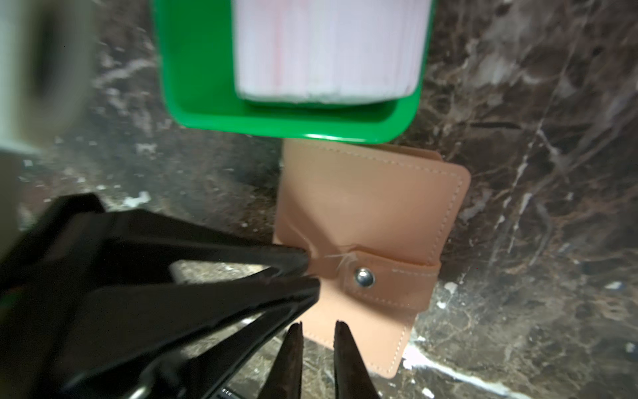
Q: How far to go forward till I'm level with the tan card holder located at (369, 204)?
a) 2.6 centimeters
b) 4.4 centimeters
c) 1.6 centimeters
d) 7.2 centimeters
A: a
Q: Figure out whether the tan card holder lies left or right of the hand.
a) left
b) right
A: b
Q: Up or down in my own frame, to aim at the green plastic tray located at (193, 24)?
a) up
b) down
A: a
Q: In this wrist-cam shot, is the green plastic tray right of the fingers?
a) Yes
b) No
A: b
Q: How far is the tan card holder from the tool's pointing line, up or down, in the wrist camera image?
a) 4.4 centimeters up
b) 4.4 centimeters down
A: a
Q: Distance the end effector must still advance to come level with the green plastic tray?
a) 4.2 centimeters
b) 6.2 centimeters
c) 9.2 centimeters
d) 13.6 centimeters
A: a
